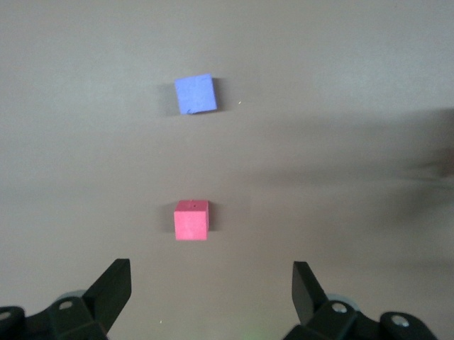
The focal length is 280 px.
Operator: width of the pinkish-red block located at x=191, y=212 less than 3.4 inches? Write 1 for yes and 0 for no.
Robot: 1
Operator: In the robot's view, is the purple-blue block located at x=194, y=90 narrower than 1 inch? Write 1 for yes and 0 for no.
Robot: 0
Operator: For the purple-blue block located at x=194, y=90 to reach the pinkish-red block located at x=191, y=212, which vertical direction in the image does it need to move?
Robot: down
